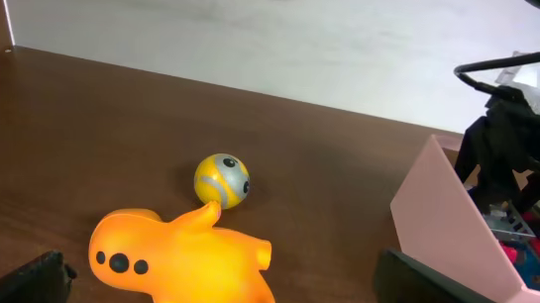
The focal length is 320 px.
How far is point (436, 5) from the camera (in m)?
0.487
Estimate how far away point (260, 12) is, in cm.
53.9
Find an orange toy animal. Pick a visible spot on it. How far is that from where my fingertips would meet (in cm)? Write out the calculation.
Where the fingertips would meet: pixel (221, 267), depth: about 9.5 cm
Orange toy animal: pixel (184, 265), depth: about 21.4 cm
Forward = object depth - fingertip depth = 21.4 - 9.5 = 11.9 cm
Right of the fingertips: about -2.6 cm
Down from the fingertips: about 4.1 cm
Total distance = sqrt(forward^2 + right^2 + down^2) = sqrt(11.9^2 + (-2.6)^2 + 4.1^2) = 12.9 cm
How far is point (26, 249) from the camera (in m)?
0.273
